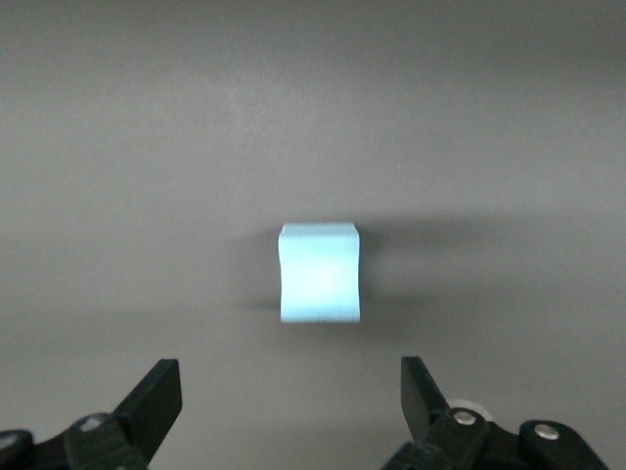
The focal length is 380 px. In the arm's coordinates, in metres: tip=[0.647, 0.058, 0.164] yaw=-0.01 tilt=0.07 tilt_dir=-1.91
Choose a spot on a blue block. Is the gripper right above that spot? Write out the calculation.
Blue block: at (320, 272)
Spot straight below the gripper: (305, 303)
Gap right in the image ~ 0.012 m
Gap up in the image ~ 0.022 m
Image right, in the arm's axes = (cos(yaw), sin(yaw)) = (cos(-0.01), sin(-0.01)) = (1.000, -0.010)
Image up, in the arm's axes = (-sin(yaw), cos(yaw)) = (0.010, 1.000)
Move = gap right * image right + gap up * image up = 0.012 * (1.000, -0.010) + 0.022 * (0.010, 1.000) = (0.012, 0.022) m
New position = tip + move = (0.647, 0.058) + (0.012, 0.022) = (0.659, 0.080) m
Length of the move = sqrt(0.012**2 + 0.022**2) = 0.025 m
Lined up (within 0.02 m)? 0.025 >= 0.02, so no
